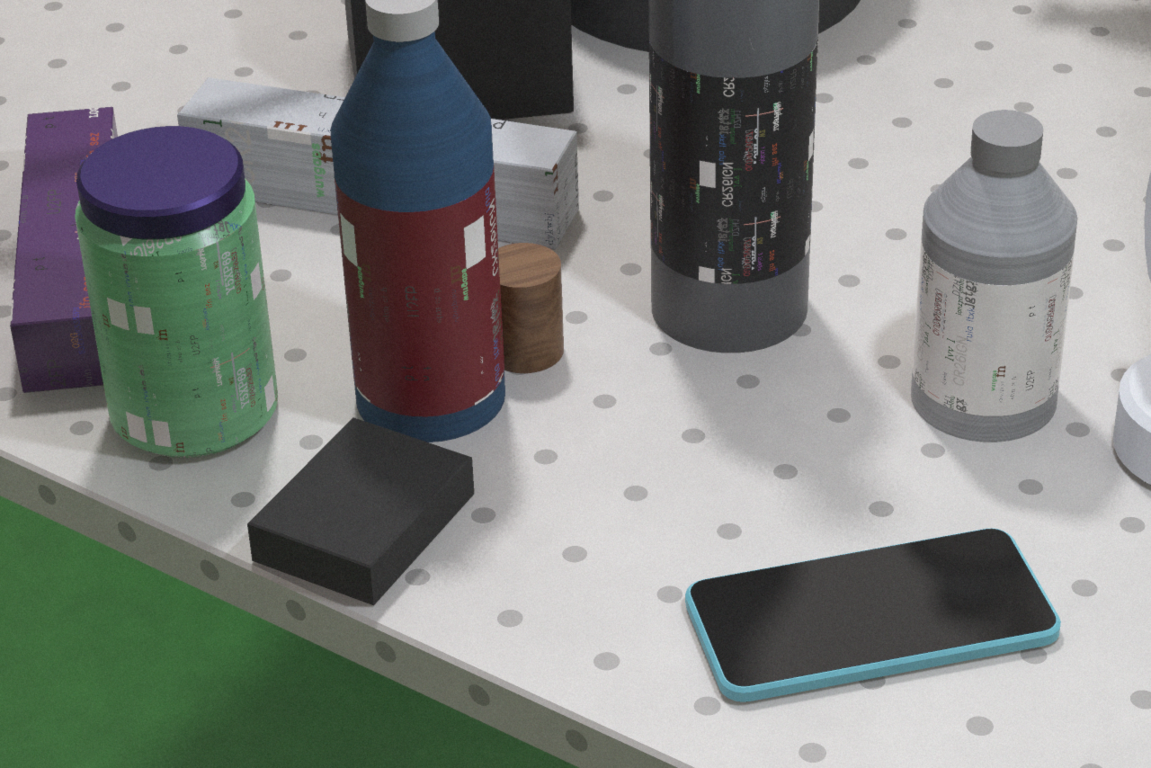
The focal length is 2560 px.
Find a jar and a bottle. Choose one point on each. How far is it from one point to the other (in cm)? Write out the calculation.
Jar: at (176, 290), depth ≈ 109.8 cm
Bottle: at (994, 288), depth ≈ 110.4 cm
Offset in the image plane ≈ 35.1 cm
Depth offset = 110.4 - 109.8 = 0.6 cm
Total distance = √(offset in the image plane² + depth offset²) = √(35.1² + 0.6²) = 35.1 cm
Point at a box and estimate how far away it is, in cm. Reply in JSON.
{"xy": [361, 510], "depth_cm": 109.3}
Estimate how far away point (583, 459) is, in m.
1.15
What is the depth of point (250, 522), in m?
1.09
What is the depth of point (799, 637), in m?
1.04
